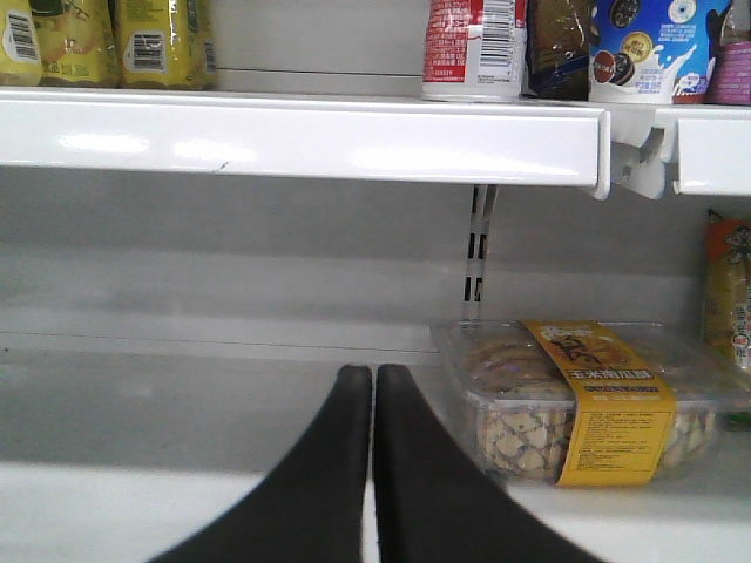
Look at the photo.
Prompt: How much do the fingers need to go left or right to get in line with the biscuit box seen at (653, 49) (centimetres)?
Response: 15.5cm to the right.

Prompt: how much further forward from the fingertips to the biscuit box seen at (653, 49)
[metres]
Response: Roughly 0.238m.

